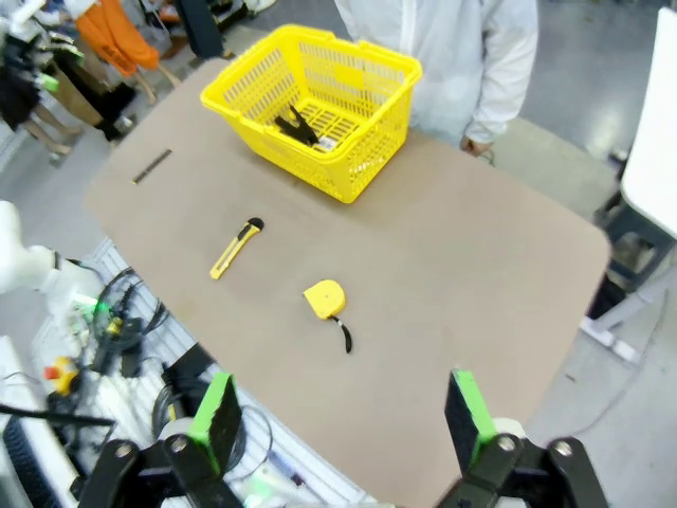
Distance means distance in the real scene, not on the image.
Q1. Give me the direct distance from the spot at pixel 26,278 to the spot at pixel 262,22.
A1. 286.5 cm

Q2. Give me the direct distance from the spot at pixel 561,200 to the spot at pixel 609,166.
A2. 42.7 cm

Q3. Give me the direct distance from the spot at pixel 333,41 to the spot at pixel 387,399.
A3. 64.3 cm

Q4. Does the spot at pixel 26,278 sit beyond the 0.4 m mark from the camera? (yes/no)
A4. yes

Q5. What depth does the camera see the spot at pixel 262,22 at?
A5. 270.8 cm

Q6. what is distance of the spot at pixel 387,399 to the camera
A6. 56.2 cm

